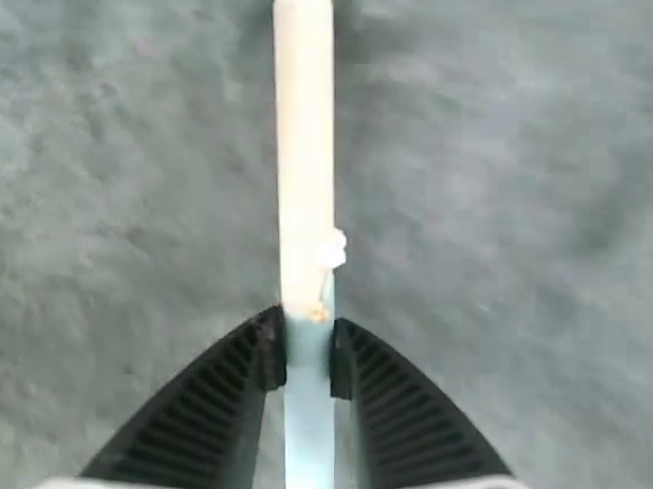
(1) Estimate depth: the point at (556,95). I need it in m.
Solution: I'd estimate 0.127 m.
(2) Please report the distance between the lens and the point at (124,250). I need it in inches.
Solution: Close to 5.4 in.
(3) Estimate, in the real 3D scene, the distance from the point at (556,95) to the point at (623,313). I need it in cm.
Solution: That's roughly 6.4 cm.
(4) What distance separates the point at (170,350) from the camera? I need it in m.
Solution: Around 0.145 m.
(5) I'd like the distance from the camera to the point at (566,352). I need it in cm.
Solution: Maybe 14.5 cm.
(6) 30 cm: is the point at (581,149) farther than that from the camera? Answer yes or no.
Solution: No.
